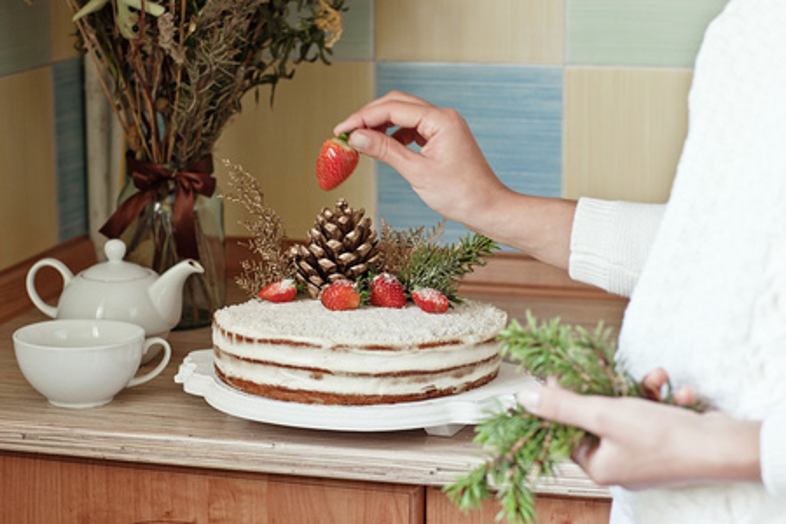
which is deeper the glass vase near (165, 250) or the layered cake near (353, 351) Ranking the glass vase near (165, 250) and the layered cake near (353, 351) by depth, the farther comes out as the glass vase.
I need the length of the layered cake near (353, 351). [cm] The overall length of the layered cake near (353, 351) works out to 24.0 cm.
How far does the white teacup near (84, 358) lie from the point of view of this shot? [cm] Looking through the camera, the white teacup near (84, 358) is about 156.6 cm away.
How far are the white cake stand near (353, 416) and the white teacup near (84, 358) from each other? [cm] The segment joining the white cake stand near (353, 416) and the white teacup near (84, 358) has a length of 24.9 cm.
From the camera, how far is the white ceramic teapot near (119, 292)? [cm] From where the picture was taken, the white ceramic teapot near (119, 292) is about 171.6 cm away.
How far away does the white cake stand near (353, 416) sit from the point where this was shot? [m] The white cake stand near (353, 416) is at a depth of 1.501 m.
